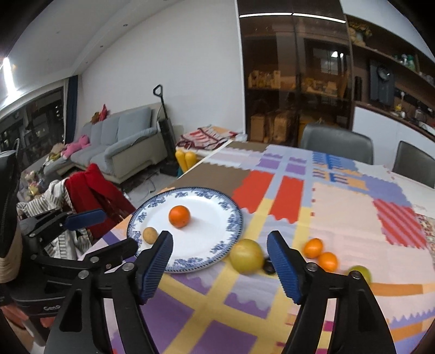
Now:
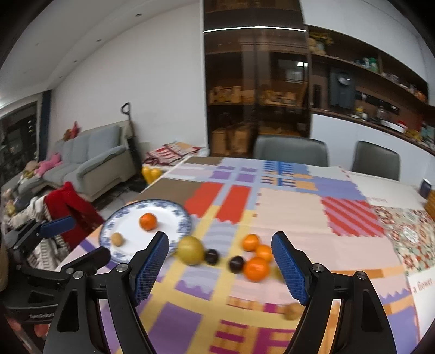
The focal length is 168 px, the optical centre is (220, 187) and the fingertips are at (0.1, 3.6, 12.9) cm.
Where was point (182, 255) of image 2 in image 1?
[234, 261]
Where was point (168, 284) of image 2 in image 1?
[216, 297]
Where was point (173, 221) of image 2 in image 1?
[220, 216]
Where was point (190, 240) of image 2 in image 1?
[245, 242]
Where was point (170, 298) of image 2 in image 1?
[217, 315]
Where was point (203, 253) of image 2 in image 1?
[260, 260]
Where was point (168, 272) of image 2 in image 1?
[216, 281]
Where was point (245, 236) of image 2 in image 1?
[307, 240]
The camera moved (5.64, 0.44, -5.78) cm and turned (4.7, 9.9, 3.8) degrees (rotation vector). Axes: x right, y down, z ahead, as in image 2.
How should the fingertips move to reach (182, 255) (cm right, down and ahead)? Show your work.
Same point in image 1: (234, 261)
Lens distortion: too large to triangulate
Depth ≈ 25.3 cm
Right of the camera ≈ -6.2 cm
Down from the camera ≈ 11.0 cm
From the fingertips = (right, down, depth) − fingertips = (-6.2, 11.0, 25.3) − (0.1, 3.6, 12.9) = (-6.3, 7.4, 12.4) cm
Would the fingertips close on that exact spot? no
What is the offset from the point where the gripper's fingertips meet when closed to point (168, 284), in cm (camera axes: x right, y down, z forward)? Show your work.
Same point in image 1: (216, 297)
Lens distortion: noticeable, but triangulation still works here
Without the rotation = (216, 297) rotated by (-4.7, -9.9, -3.8) degrees = (194, 321)
Shift in y = 321 − 284 = 37 px
Pixels from centre = 321 − 187 = 134 px
Depth = (focal length × move down − pixels from centre × move ahead) ÷ shift = (168 × 0.44 − 134 × (-5.78)) ÷ 37 = (73.92 − (-774.52)) ÷ 37 = 848.44 ÷ 37 = 22.9 cm
Right of the camera ≈ -8.2 cm
Down from the camera ≈ 15.5 cm
From the fingertips = (right, down, depth) − fingertips = (-8.2, 15.5, 22.9) − (0.1, 3.6, 12.9) = (-8.3, 11.9, 10.0) cm
Would the fingertips close on that exact spot? no
